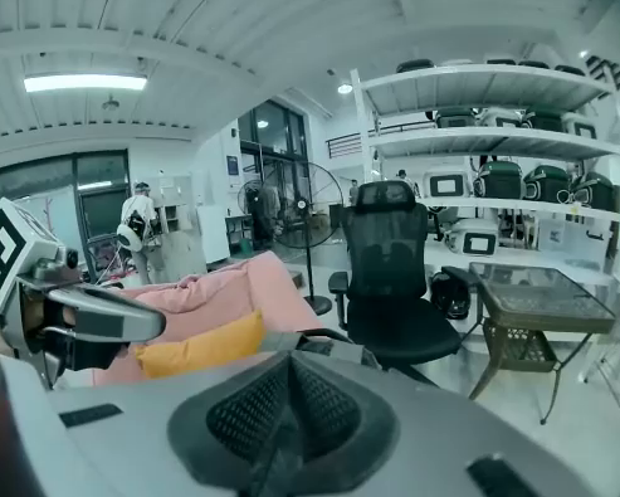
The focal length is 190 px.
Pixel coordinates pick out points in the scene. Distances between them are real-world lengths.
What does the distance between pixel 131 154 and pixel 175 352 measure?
146.49 inches

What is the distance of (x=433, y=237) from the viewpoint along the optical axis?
2006 mm

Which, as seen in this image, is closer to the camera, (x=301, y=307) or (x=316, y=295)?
(x=301, y=307)

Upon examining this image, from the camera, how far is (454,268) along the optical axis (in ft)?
2.74

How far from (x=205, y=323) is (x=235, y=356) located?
146 millimetres

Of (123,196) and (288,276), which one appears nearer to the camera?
(288,276)

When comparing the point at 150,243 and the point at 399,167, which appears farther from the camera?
the point at 150,243

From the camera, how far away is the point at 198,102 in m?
2.26

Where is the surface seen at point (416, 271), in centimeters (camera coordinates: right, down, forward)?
(63.6, 12.8, 106.2)

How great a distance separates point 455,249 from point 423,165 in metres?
0.82

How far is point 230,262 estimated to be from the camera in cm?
338.3

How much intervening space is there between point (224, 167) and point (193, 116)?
4.422 ft

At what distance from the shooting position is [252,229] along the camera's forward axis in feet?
14.45

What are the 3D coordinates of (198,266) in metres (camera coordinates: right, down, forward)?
(-1.988, 0.303, 3.030)

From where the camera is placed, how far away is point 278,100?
5.28m

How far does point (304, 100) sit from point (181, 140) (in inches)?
195.06

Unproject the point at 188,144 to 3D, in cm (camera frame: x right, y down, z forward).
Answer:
(-235.8, -211.4, 306.8)

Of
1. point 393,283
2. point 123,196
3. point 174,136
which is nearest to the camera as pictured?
point 393,283

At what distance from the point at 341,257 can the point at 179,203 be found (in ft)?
9.43

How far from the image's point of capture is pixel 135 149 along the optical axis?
7.396 ft

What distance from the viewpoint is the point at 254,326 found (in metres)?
0.52

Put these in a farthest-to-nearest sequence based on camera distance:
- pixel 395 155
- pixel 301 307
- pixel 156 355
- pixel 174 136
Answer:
1. pixel 174 136
2. pixel 395 155
3. pixel 301 307
4. pixel 156 355

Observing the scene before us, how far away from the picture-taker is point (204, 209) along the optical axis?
3.08 m
